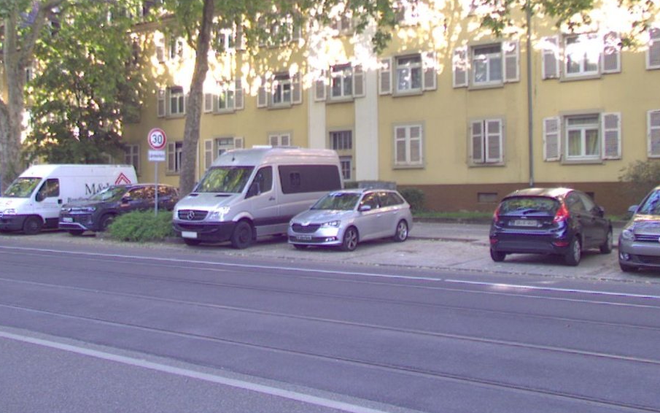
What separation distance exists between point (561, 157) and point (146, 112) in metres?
22.2

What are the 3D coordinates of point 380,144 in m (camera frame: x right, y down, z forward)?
(2.08, -2.59, 31.29)

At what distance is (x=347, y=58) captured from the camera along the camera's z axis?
31976mm

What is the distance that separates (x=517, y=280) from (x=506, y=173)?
55.8ft

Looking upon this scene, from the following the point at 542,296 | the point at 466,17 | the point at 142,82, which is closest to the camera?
the point at 542,296

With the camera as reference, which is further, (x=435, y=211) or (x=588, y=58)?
(x=435, y=211)

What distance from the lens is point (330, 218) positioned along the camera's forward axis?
693 inches

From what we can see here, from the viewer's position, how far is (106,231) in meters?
21.4

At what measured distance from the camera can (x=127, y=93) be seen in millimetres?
36299

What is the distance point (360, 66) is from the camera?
3150 cm

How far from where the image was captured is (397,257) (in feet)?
55.1

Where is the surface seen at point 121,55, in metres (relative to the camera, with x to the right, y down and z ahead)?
(-8.96, -6.27, 30.23)

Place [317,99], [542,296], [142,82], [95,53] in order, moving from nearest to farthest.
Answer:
[542,296], [317,99], [95,53], [142,82]

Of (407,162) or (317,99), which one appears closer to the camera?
(407,162)

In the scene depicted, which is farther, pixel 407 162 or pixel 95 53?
pixel 95 53

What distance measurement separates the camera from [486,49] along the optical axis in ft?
95.4

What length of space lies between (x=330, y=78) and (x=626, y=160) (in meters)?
12.7

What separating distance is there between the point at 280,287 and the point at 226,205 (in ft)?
25.3

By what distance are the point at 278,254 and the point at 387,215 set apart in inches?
129

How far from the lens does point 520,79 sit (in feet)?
91.8

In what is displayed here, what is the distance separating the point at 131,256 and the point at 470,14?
18213 millimetres

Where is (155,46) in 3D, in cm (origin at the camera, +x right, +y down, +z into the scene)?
(-948, -845, 3841)

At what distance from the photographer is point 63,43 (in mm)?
37267
